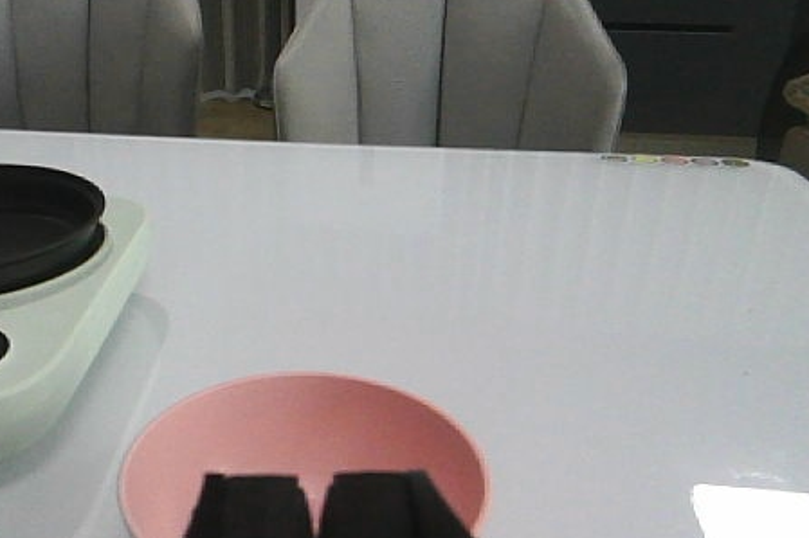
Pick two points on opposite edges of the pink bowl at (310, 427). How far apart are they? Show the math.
Actual size ≈ 13.2 cm
Edges: (120, 489), (467, 436)
Apparent size = √((467 − 120)² + (489 − 436)²) = 351 px
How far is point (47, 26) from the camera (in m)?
1.588
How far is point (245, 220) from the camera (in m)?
0.717
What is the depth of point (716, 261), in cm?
65.1
